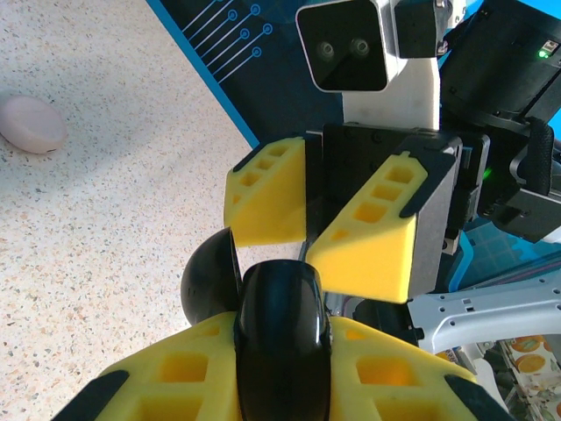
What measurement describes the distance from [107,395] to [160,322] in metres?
0.265

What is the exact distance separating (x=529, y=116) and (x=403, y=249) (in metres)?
0.155

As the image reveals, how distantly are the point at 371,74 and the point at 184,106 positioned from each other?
0.407 m

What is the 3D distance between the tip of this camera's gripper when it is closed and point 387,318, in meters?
0.353

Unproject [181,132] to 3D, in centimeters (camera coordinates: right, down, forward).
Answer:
(-13.6, -10.6, 46.9)

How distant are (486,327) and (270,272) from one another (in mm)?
396

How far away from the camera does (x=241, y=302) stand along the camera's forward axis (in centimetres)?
7.9

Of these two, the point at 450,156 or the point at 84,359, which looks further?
the point at 84,359

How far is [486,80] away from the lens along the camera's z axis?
187mm

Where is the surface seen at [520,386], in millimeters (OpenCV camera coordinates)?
(2390, 1757, 3367)

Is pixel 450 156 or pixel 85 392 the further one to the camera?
pixel 450 156

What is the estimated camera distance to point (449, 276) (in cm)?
68.5

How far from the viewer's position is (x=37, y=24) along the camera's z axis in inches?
13.55

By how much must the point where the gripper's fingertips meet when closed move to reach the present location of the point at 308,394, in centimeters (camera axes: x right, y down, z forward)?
(0.5, 0.5, -2.2)

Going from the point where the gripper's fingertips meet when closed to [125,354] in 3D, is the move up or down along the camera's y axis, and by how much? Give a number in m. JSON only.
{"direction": "down", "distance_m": 0.079}

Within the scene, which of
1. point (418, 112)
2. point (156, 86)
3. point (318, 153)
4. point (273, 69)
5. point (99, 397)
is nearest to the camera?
point (99, 397)

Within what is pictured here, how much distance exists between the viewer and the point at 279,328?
0.231 ft

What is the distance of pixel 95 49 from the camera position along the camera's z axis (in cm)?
39.9

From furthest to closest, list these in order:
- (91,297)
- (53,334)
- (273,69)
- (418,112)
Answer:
(273,69)
(91,297)
(53,334)
(418,112)

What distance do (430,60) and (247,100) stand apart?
553 mm

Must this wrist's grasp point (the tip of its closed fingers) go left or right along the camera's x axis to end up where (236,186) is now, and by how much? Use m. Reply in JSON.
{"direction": "left", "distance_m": 0.022}

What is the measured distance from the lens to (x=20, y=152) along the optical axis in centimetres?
27.1

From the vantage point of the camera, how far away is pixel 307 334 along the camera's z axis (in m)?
0.071

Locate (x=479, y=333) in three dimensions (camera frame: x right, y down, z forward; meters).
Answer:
(0.225, 0.140, 0.382)

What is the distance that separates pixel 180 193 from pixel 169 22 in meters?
0.382

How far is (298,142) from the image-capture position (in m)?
0.173
